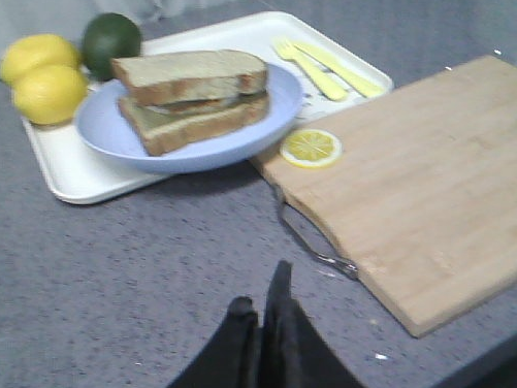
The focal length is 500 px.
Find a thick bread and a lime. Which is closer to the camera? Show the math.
Thick bread: at (208, 74), depth: about 46.3 cm
Lime: at (111, 36), depth: about 57.3 cm
Depths: 46.3 < 57.3
Closer: thick bread
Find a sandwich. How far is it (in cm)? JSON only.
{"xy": [188, 97], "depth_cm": 45.5}
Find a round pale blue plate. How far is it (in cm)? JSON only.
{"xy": [102, 128], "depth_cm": 50.5}
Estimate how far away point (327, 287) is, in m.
0.37
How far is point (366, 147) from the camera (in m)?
0.47
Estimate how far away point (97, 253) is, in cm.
41.1
